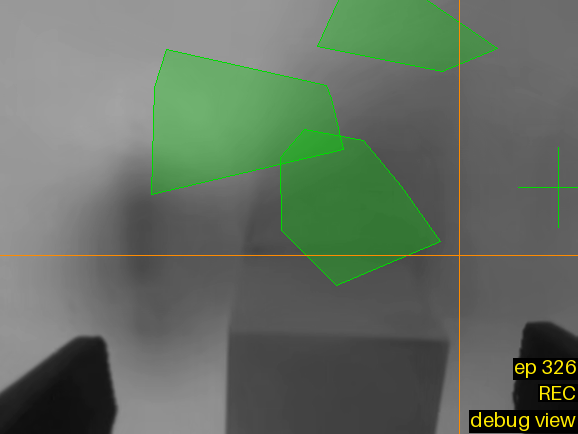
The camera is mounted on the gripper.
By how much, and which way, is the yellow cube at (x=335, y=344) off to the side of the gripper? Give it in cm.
Right: 0.5 cm.
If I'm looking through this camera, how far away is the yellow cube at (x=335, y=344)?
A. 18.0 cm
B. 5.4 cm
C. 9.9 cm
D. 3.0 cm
C
